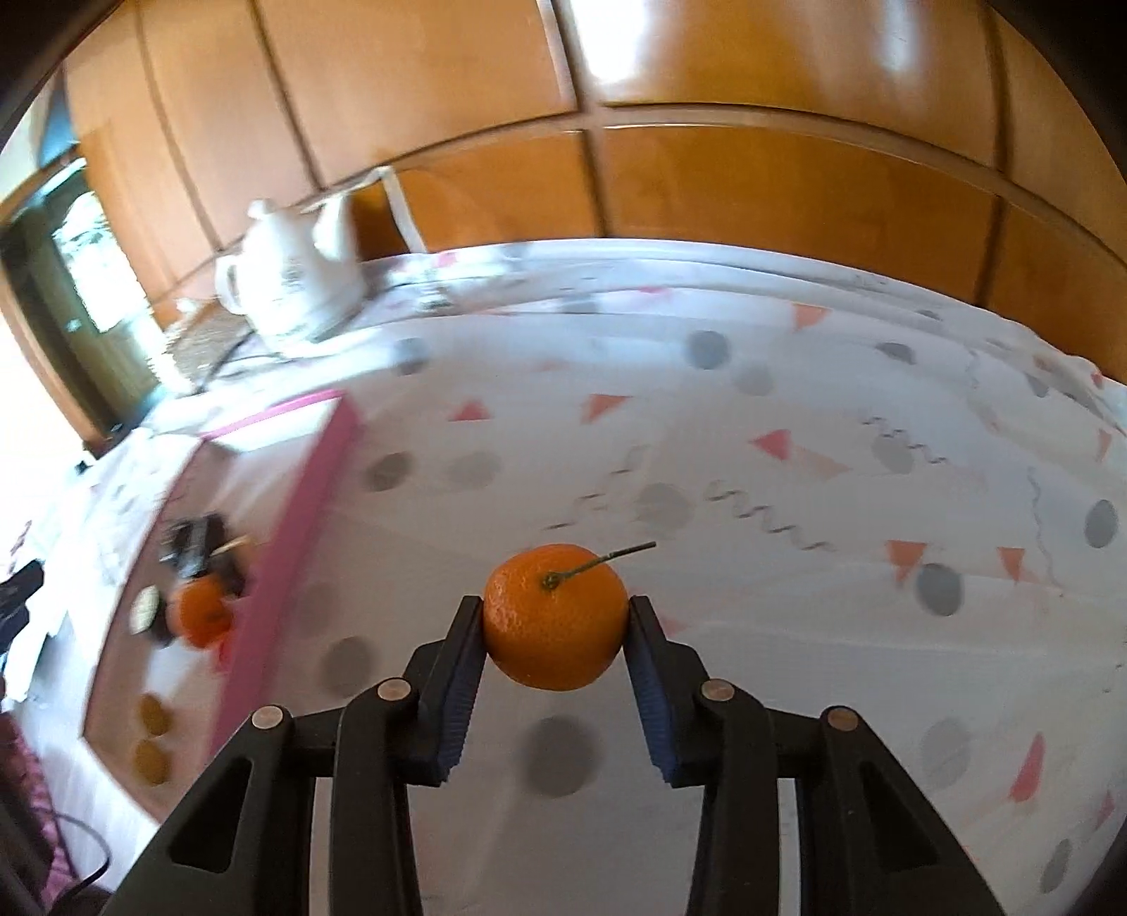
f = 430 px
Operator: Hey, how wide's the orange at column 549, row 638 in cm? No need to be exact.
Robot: It measures about 4 centimetres.
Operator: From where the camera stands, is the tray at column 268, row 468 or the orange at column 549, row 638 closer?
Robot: It looks like the orange is nearer.
